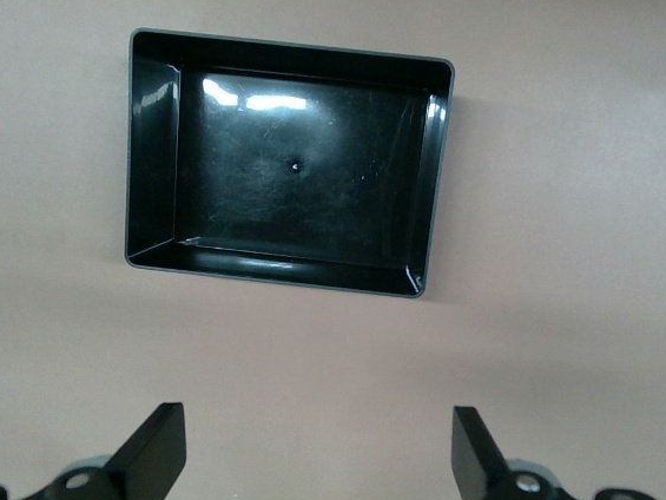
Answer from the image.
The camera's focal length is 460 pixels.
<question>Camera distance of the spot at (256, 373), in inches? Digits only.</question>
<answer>23.8</answer>
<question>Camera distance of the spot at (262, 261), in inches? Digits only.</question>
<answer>22.1</answer>
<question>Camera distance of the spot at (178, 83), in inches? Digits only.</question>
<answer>21.8</answer>
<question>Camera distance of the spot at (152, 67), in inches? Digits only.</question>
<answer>19.8</answer>
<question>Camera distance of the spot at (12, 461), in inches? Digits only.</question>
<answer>25.7</answer>
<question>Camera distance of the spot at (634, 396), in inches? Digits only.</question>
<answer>22.5</answer>
